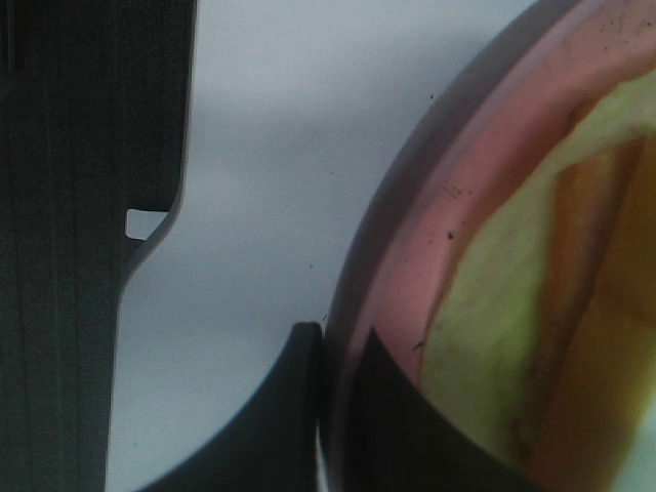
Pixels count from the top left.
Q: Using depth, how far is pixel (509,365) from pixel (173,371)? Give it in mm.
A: About 206 millimetres.
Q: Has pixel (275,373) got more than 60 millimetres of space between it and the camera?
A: Yes.
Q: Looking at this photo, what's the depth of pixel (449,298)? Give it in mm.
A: About 122 millimetres.
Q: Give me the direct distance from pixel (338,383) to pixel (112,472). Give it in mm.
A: About 263 millimetres.
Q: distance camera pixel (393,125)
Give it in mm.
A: About 261 millimetres.
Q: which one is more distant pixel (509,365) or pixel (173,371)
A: Pixel (173,371).
